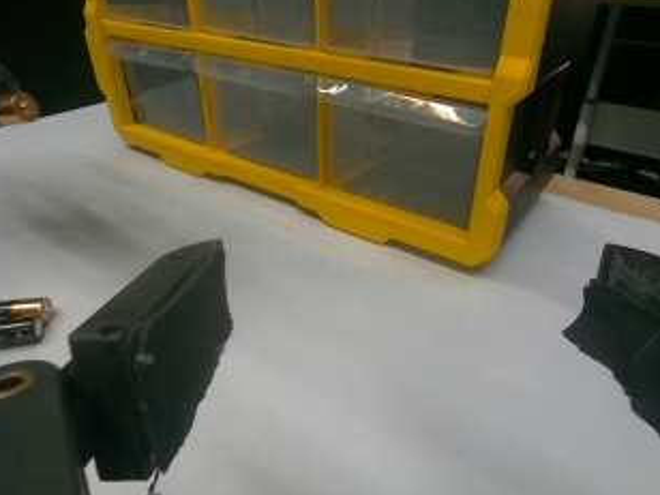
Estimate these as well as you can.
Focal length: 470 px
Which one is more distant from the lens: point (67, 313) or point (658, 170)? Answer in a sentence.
I'd go with point (658, 170).
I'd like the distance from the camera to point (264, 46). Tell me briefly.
Estimated at 32.1 centimeters.
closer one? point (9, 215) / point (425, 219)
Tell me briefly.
Point (425, 219), I think.
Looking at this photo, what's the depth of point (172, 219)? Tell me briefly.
36.0 centimeters, roughly.
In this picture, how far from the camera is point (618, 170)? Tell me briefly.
Somewhere near 165.6 centimeters.
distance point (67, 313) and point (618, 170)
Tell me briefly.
Around 187.4 centimeters, point to point.
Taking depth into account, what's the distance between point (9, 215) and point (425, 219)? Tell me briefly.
Around 31.4 centimeters.
